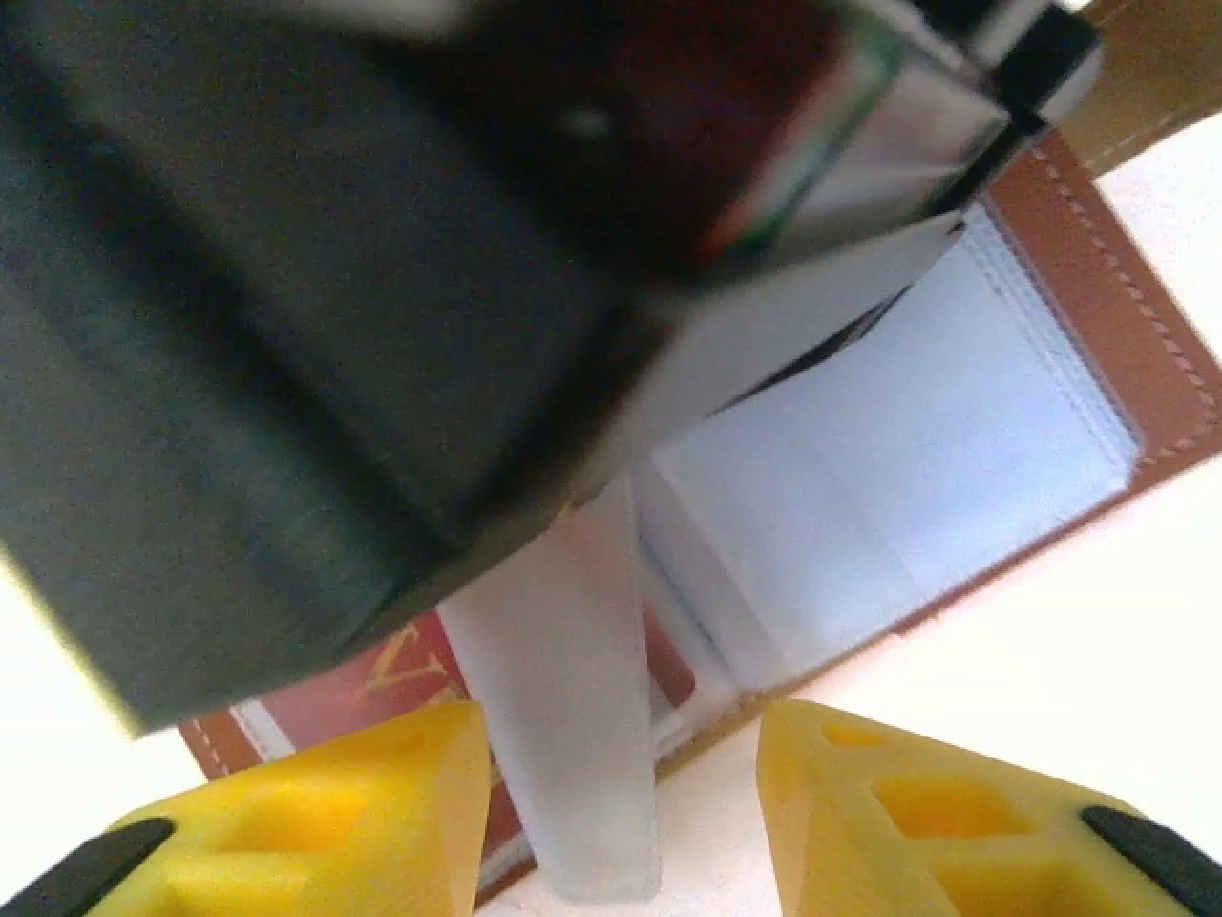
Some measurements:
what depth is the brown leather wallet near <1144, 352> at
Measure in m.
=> 0.110 metres
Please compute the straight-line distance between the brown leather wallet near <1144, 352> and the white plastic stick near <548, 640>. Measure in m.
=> 0.097 metres
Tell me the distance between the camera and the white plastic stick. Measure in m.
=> 0.101 metres
